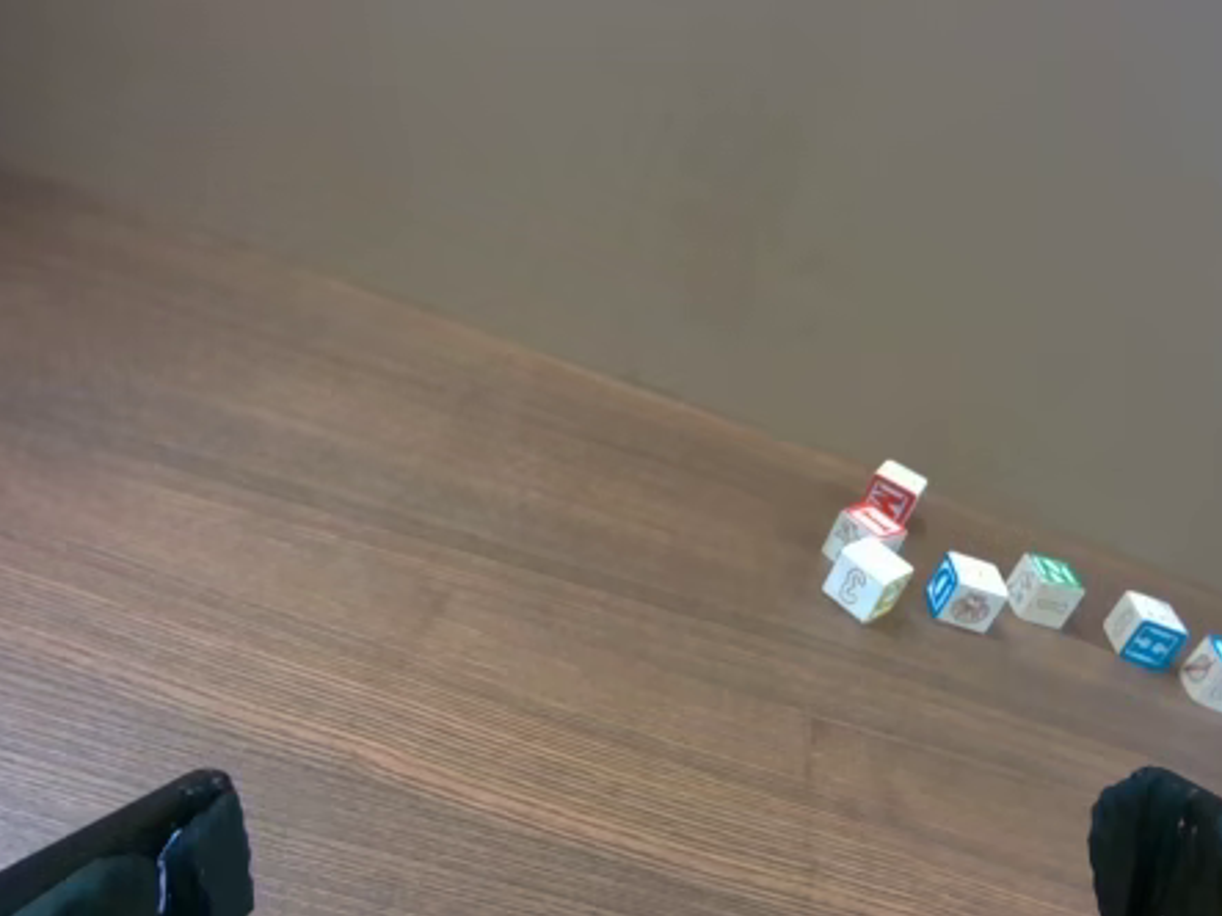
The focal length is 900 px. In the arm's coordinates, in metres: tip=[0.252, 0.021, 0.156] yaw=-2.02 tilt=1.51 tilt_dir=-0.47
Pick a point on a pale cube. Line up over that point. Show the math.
Pale cube: pixel (969, 594)
Going straight down, the gripper lands: below the picture
Gap right in the picture ≈ 0.209 m
Gap up in the picture ≈ 0.326 m
Picture right, in the arm's axes = (cos(yaw), sin(yaw)) = (cos(-2.02), sin(-2.02)) = (-0.434, -0.901)
Picture up, in the arm's axes = (-sin(yaw), cos(yaw)) = (0.901, -0.434)
Move = gap right × picture right + gap up × picture up = 0.209 × (-0.434, -0.901) + 0.326 × (0.901, -0.434) = (0.203, -0.330) m
Target = tip + move = (0.252, 0.021) + (0.203, -0.330) = (0.455, -0.309) m
Length of the move = √(0.203² + (-0.330)²) = 0.387 m
Already lined up (within 0.02 m)? 0.387 ≥ 0.02, so no
